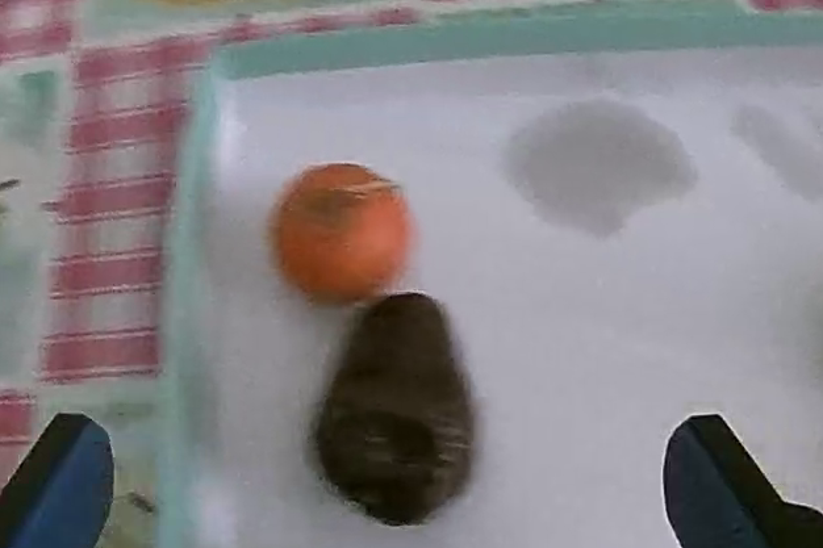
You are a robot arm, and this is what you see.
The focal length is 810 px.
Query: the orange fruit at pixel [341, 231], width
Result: 0.035 metres
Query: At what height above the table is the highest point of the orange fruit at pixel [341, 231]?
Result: 0.031 metres
